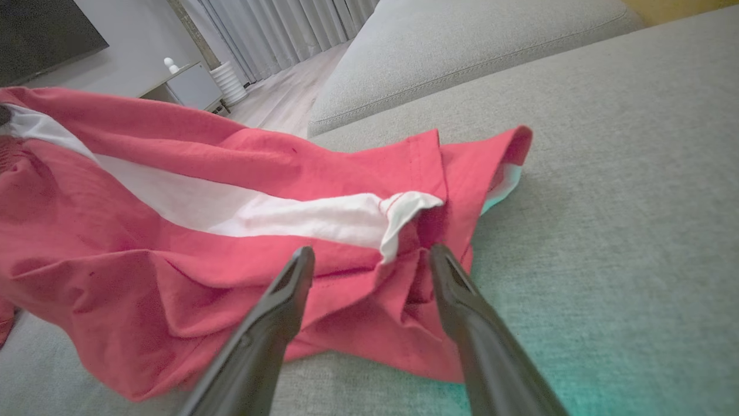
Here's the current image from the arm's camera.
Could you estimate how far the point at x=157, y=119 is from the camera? approx. 192 mm
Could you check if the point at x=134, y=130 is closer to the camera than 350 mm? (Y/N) Y
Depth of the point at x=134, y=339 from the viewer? approx. 132 mm
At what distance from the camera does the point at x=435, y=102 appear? approx. 282 mm
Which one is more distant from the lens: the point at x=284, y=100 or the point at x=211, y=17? the point at x=211, y=17
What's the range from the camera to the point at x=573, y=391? approx. 83 mm
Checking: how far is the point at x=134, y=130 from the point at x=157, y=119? approx. 16 mm
